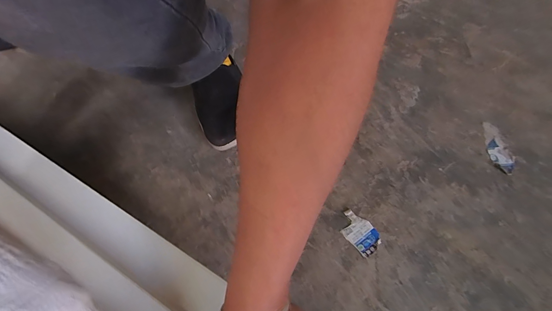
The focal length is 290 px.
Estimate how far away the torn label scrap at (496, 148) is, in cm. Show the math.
Endpoints: (483, 122), (510, 174)
True span ~ 10.7 cm
Apparent span = sqrt((510 - 483)**2 + (174 - 122)**2) = 59 px
Distance from the camera = focal length * true span / apparent span = 290 * 10.7 / 59 = 52.6 cm
